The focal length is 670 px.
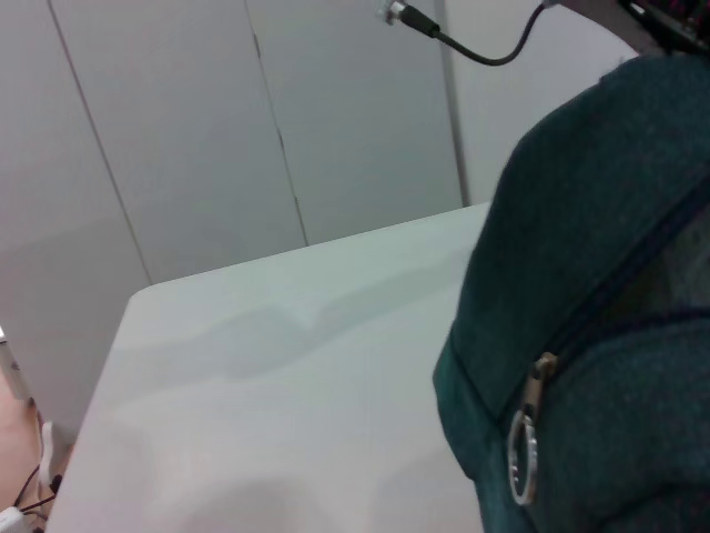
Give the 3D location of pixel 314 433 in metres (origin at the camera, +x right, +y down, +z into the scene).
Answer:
(-0.029, 0.100, 0.408)

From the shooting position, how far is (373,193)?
1473 mm

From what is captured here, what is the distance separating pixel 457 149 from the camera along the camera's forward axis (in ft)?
4.679

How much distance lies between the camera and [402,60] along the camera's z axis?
4.569 feet

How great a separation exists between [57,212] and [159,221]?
0.689 ft

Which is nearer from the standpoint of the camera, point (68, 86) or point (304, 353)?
point (304, 353)

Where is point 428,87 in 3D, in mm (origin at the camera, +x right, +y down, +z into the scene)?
(139, -380, 1408)

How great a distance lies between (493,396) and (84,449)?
323 millimetres

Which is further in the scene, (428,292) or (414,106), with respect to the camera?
(414,106)

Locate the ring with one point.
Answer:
[521, 460]

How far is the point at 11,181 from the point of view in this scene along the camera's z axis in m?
1.409

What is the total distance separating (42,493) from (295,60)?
3.591 ft

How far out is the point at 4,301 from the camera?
4.943ft

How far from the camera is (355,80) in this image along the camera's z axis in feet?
4.599

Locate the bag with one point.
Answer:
(605, 268)

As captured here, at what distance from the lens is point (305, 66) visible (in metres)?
1.392

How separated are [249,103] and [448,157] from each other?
438mm

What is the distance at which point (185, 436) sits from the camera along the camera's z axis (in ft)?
1.399
